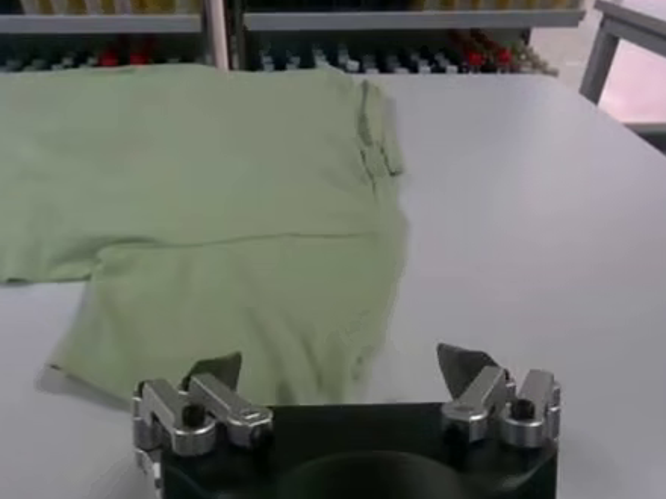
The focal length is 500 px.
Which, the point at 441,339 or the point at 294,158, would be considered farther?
the point at 294,158

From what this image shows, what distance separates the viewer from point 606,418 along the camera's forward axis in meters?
0.238

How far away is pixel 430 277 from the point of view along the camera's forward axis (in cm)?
32.1

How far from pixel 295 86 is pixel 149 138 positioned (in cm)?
19.6

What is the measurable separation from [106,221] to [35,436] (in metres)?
0.179

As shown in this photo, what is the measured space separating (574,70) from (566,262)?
177.8cm

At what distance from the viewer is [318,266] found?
1.053 ft

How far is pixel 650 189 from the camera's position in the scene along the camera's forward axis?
416mm

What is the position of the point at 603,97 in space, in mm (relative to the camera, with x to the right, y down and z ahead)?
(1119, -630, 2079)

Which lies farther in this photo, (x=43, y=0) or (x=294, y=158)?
(x=43, y=0)

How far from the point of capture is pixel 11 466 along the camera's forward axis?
208 mm

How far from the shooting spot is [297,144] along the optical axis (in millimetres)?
470

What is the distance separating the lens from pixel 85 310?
0.921 ft

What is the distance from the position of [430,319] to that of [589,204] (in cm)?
19.8

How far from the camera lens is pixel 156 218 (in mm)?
368

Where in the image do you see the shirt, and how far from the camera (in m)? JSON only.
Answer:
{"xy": [188, 195], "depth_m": 0.396}

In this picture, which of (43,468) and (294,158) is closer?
(43,468)

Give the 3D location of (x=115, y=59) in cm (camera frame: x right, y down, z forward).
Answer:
(-57.6, -50.3, 132.3)
